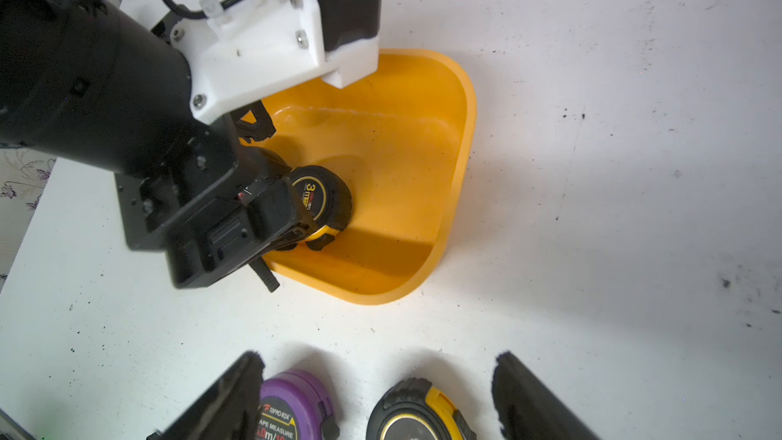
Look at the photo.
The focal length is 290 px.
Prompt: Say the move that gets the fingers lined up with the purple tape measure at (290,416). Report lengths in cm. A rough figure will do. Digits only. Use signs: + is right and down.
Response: (-6, 12)

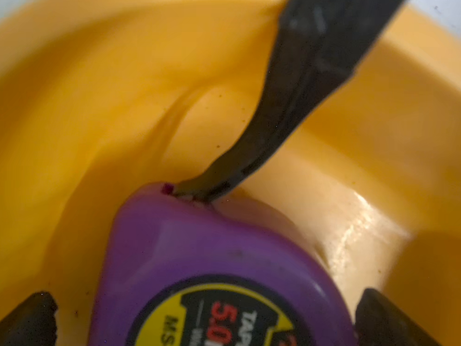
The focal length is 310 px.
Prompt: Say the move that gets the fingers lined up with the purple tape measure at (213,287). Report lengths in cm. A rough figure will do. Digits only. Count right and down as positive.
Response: (0, -3)

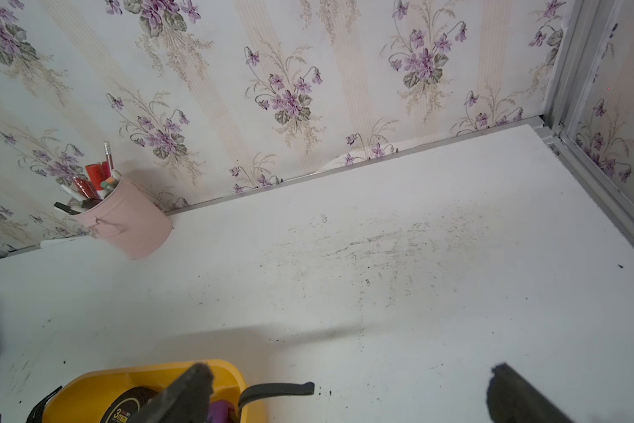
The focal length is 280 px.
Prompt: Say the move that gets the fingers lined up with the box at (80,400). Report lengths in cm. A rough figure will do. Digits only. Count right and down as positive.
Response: (-31, 23)

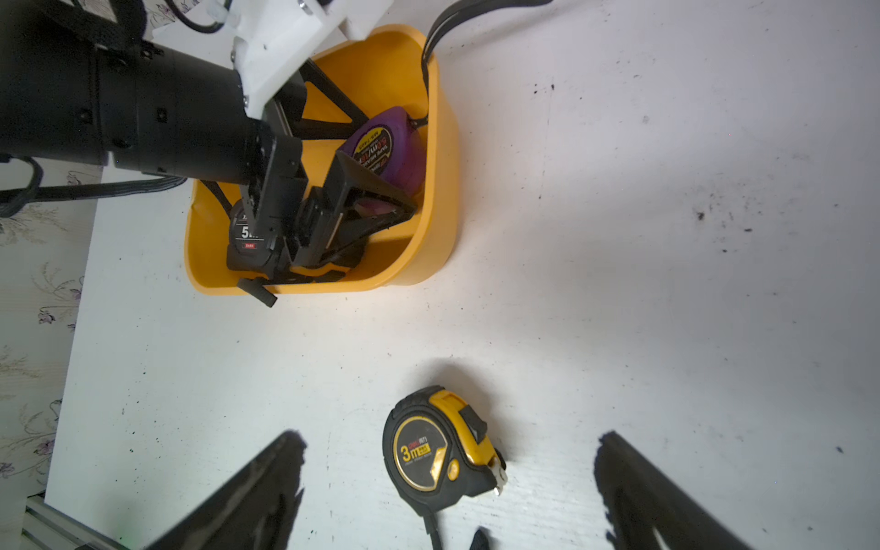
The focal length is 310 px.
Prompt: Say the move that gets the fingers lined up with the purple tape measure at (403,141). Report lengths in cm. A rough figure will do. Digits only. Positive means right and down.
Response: (-3, -7)

